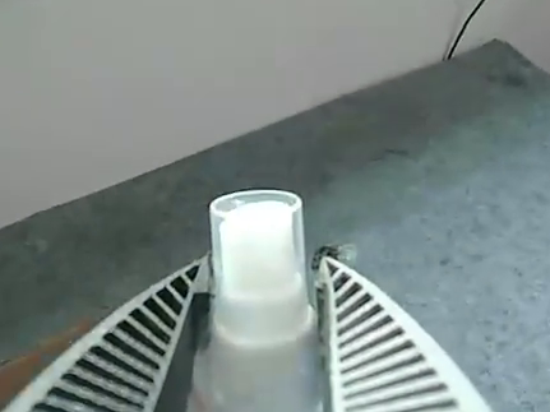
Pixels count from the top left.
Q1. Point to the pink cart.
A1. I can't spot any pink cart.

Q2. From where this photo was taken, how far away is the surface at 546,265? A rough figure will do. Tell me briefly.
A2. Around 49 centimetres.

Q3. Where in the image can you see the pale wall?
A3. 82,75

